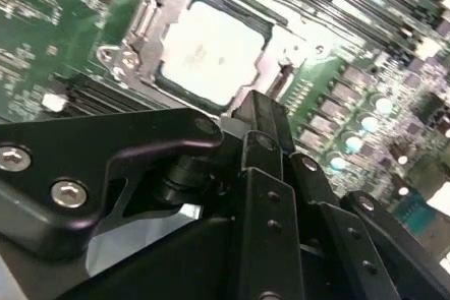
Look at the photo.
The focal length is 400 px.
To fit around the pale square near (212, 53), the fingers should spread 4.9cm.
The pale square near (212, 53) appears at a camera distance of 20.2cm.
